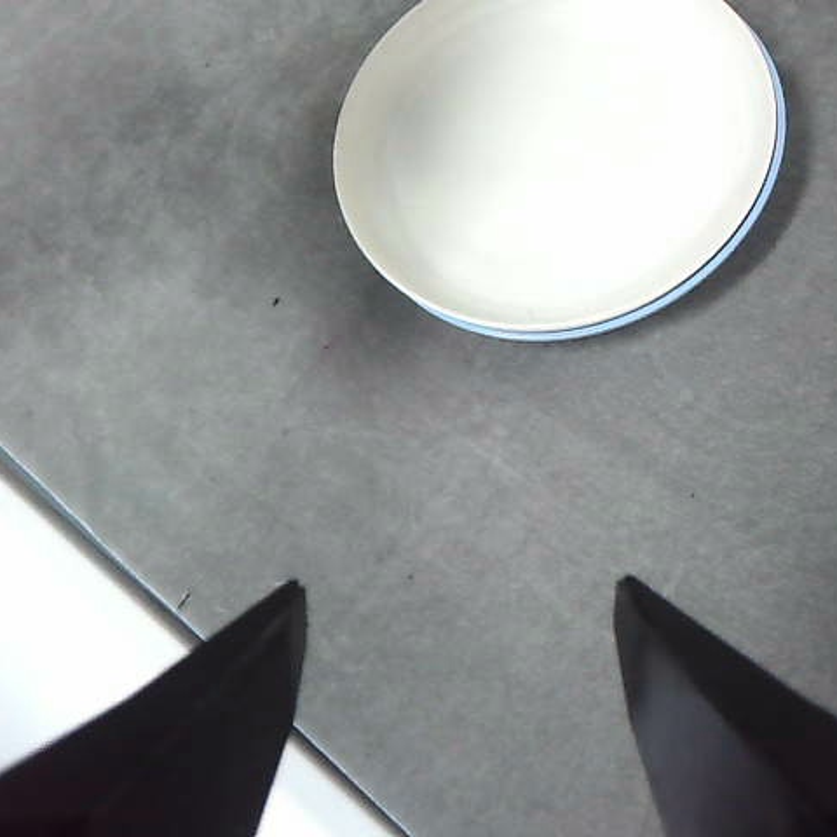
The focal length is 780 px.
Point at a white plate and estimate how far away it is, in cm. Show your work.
Pixel: (558, 159)
Opposite edges: (333, 170), (778, 170)
Apparent size = 778 - 333 = 445 px
Real size ~ 20.3 cm
Distance = focal length * real size / apparent size = 780 * 20.3 / 445 = 35.6 cm
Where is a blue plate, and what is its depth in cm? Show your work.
Pixel: (757, 206)
Opposite edges: (333, 170), (778, 170)
Apparent size = 778 - 333 = 445 px
Real size ~ 20.3 cm
Distance = focal length * real size / apparent size = 780 * 20.3 / 445 = 35.6 cm
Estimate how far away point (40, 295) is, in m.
0.468
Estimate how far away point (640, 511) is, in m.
0.331
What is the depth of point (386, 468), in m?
0.371
